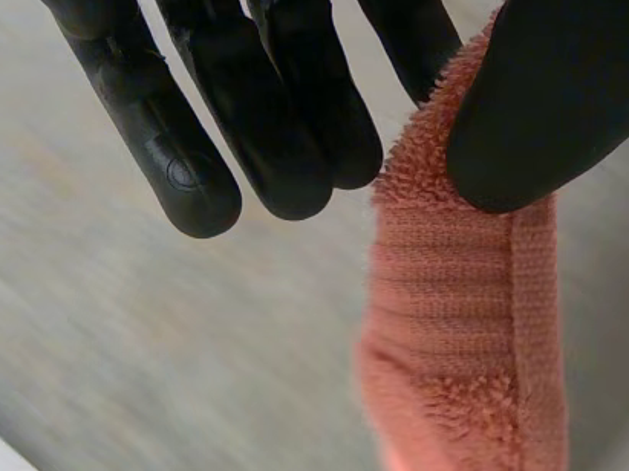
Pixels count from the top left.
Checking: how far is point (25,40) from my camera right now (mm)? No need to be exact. Close to 601mm.
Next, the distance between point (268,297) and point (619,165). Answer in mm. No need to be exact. About 359mm.
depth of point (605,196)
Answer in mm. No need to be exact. Its depth is about 554mm.
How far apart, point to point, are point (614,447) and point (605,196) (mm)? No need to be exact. Somewhere around 237mm.
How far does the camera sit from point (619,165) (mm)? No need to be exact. Roughly 554mm from the viewpoint.
